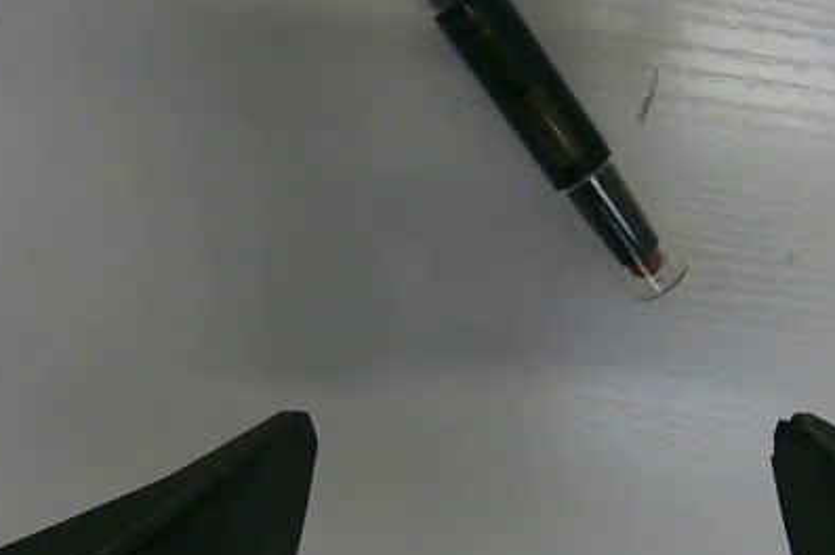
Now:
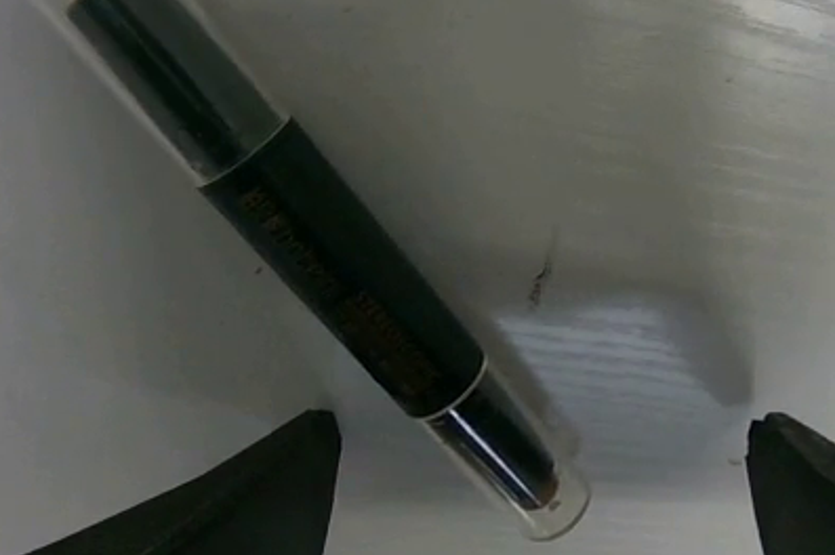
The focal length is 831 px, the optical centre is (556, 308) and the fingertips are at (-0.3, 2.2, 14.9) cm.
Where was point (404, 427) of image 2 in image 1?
[550, 216]
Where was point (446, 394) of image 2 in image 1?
[589, 162]
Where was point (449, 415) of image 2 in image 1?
[589, 182]
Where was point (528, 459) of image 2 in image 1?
[641, 229]
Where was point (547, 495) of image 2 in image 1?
[654, 266]
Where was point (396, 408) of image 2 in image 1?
[547, 187]
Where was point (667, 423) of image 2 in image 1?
[739, 223]
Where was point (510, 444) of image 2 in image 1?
[630, 215]
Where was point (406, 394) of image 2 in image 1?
[559, 166]
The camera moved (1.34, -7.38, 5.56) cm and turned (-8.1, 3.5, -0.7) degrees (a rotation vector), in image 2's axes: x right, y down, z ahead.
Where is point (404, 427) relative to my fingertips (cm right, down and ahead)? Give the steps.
Same point in image 1: (550, 216)
Lens distortion: small
Corrected for the turn = (550, 216) rotated by (8.1, -3.5, 0.7) degrees = (500, 94)
Parallax in y = 94 - 427 = -333 px
Pixels from centre = 94 - 308 = -214 px
Depth = (focal length · move down - pixels from centre · move ahead) / parallax = (831 · (-7.38) - (-214) · 5.56) / (-333) = (-6132.78 - (-1189.84)) / (-333) = -4942.94 / (-333) = 14.8 cm
Right of the camera = (x - centre x) · depth / focal length = (404 - 556) · 14.8 / 831 = -2.7 cm
Down from the camera = (y - centre y) · depth / focal length = (427 - 308) · 14.8 / 831 = 2.1 cm
From the fingertips = (right, down, depth) - fingertips = (-2.7, 2.1, 14.8) - (-0.3, 2.2, 14.9) = (-2.4, -0.1, -0.1) cm
Between the fingers? maybe
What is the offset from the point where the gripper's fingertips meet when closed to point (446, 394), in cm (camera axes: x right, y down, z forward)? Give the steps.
Same point in image 1: (589, 162)
Lens distortion: small
Corrected for the turn = (589, 162) rotated by (8.1, -3.5, 0.7) degrees = (541, 37)
Parallax in y = 37 - 394 = -357 px
Pixels from centre = 37 - 308 = -271 px
Depth = (focal length · move down - pixels from centre · move ahead) / parallax = (831 · (-7.38) - (-271) · 5.56) / (-357) = (-6132.78 - (-1506.76)) / (-357) = -4626.02 / (-357) = 13.0 cm
Right of the camera = (x - centre x) · depth / focal length = (446 - 556) · 13.0 / 831 = -1.7 cm
Down from the camera = (y - centre y) · depth / focal length = (394 - 308) · 13.0 / 831 = 1.3 cm
From the fingertips = (right, down, depth) - fingertips = (-1.7, 1.3, 13.0) - (-0.3, 2.2, 14.9) = (-1.4, -0.9, -1.9) cm
Between the fingers? no
